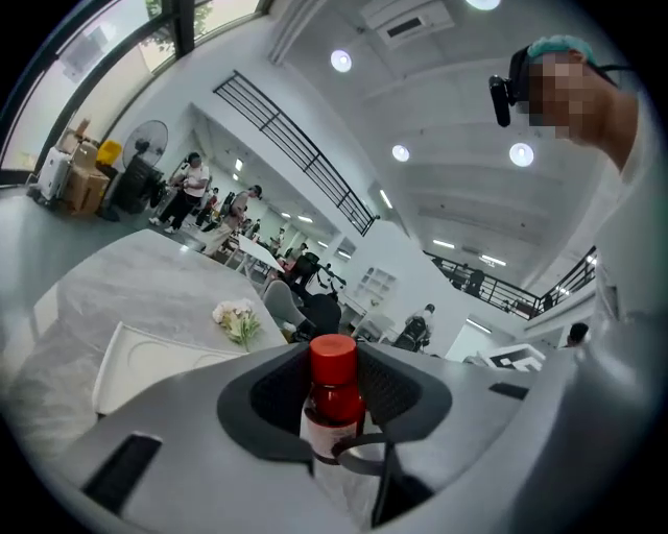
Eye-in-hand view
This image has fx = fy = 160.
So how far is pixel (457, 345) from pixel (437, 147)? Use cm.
616
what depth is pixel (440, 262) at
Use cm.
504
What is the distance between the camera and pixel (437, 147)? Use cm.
351
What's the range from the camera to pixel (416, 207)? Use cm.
665
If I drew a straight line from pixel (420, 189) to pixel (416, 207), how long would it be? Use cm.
125
